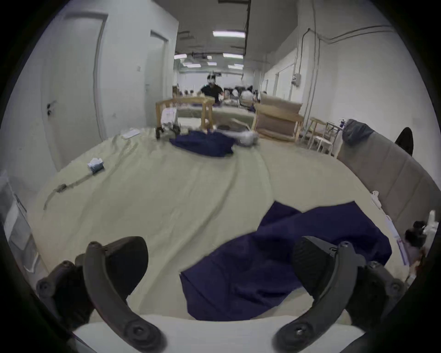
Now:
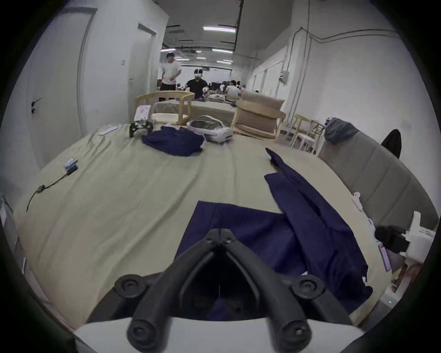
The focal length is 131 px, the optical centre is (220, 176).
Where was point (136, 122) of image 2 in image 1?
[162, 125]
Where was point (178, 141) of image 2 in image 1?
[210, 143]
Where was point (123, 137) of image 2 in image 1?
[150, 139]
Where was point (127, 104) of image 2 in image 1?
[144, 110]
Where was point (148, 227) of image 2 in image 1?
[196, 226]
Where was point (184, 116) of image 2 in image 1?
[206, 120]
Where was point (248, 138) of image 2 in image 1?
[270, 141]
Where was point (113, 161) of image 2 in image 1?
[143, 162]
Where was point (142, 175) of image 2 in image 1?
[179, 175]
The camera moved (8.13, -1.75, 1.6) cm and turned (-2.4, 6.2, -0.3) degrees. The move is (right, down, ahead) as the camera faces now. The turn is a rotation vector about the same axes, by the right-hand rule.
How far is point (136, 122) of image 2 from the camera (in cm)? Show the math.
Same point in image 1: (162, 125)
Lens distortion: too large to triangulate
Estimated depth ≈ 62.3 cm
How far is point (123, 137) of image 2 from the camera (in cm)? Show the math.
Same point in image 1: (150, 139)
Lens distortion: too large to triangulate
Estimated depth ≈ 63.8 cm
